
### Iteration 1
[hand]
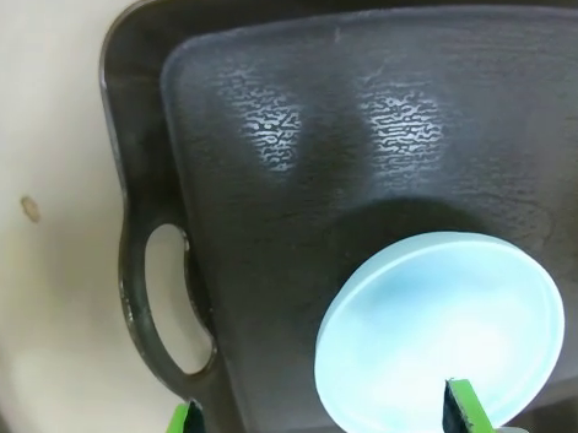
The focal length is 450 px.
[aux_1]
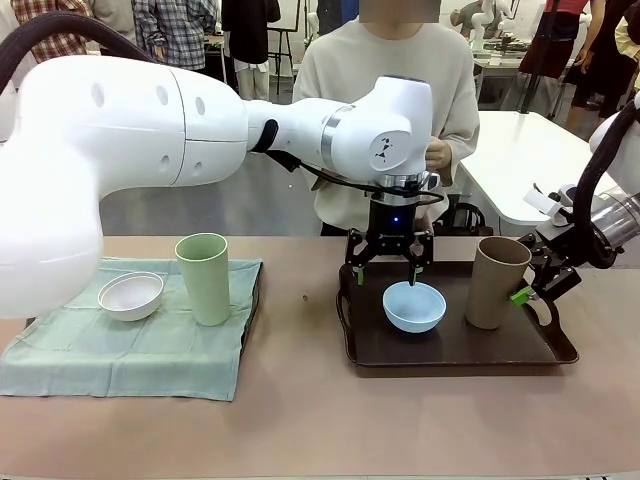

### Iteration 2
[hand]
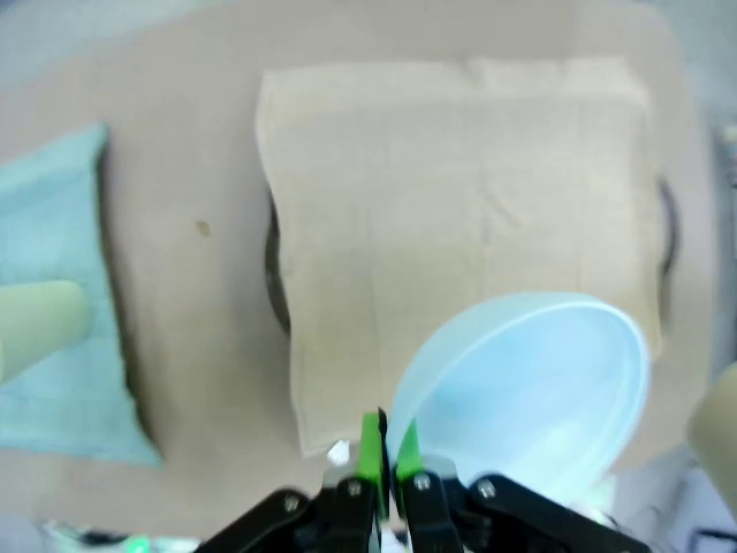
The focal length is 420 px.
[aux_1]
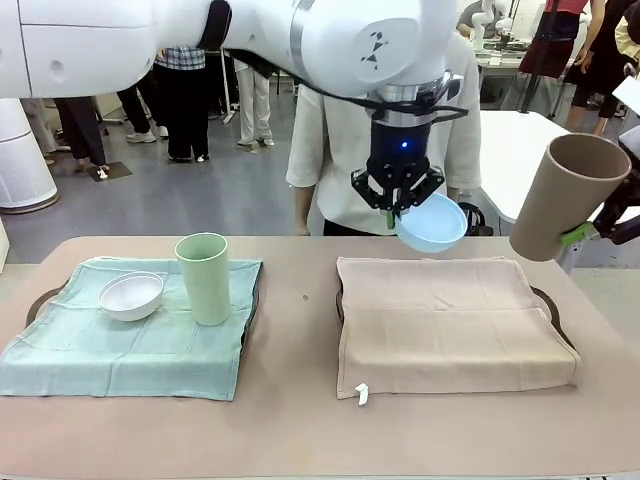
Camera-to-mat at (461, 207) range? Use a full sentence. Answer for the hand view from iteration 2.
The distance between the lens and the mat at (461, 207) is 36.0 centimeters.
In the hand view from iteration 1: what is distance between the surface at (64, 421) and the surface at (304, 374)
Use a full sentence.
Taking depth into account, the surface at (64, 421) and the surface at (304, 374) are 16.4 centimeters apart.
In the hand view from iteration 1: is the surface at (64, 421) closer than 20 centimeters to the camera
No
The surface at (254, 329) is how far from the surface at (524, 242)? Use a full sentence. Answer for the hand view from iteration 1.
The direct distance between the surface at (524, 242) and the surface at (254, 329) works out to 15.8 centimeters.
